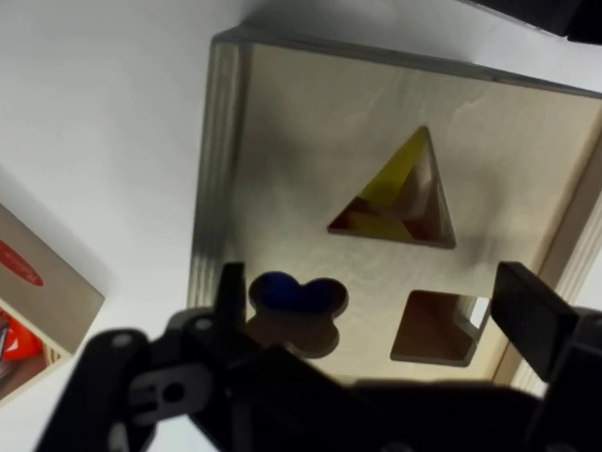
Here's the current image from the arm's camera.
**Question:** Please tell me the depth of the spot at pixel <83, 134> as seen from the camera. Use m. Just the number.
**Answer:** 0.270

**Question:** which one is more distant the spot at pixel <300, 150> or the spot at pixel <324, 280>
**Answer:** spot at pixel <324, 280>

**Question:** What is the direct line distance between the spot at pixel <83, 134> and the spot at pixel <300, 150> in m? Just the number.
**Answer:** 0.179

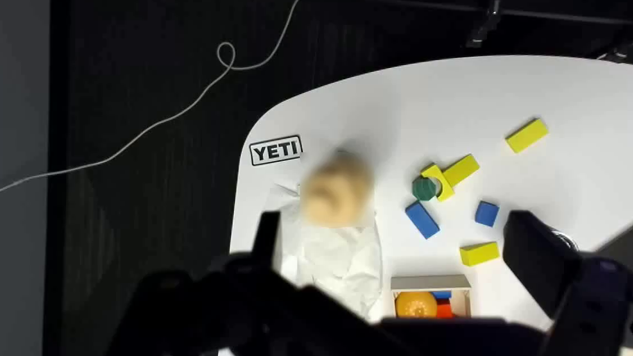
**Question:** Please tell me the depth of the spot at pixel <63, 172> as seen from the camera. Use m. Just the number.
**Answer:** 1.743

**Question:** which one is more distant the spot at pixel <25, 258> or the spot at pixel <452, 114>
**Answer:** spot at pixel <25, 258>

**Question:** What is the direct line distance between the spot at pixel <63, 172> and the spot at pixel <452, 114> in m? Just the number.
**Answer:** 1.657

